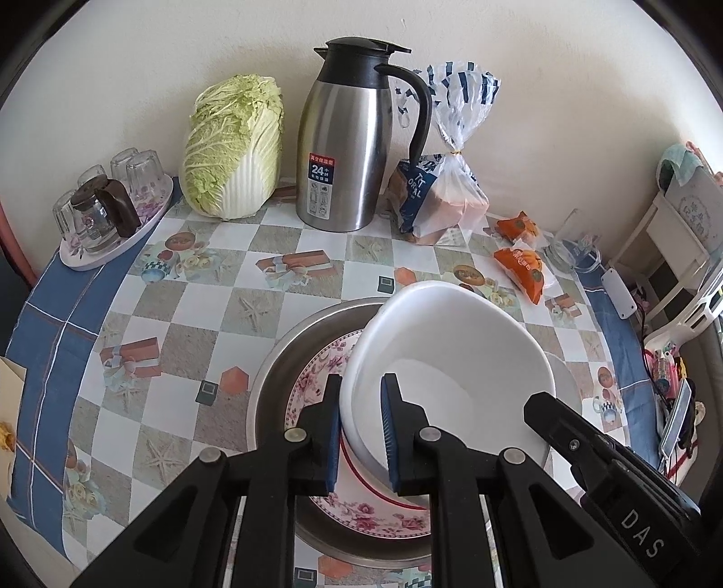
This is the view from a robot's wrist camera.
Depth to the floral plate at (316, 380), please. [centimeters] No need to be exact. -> Approx. 22 cm.
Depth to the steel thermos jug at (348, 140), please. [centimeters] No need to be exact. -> Approx. 29 cm.
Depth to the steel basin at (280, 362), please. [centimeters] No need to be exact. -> Approx. 21 cm.
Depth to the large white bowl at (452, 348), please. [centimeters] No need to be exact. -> Approx. 16 cm.
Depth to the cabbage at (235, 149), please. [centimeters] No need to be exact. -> Approx. 26 cm.
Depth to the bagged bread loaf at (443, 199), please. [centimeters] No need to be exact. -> Approx. 32 cm.
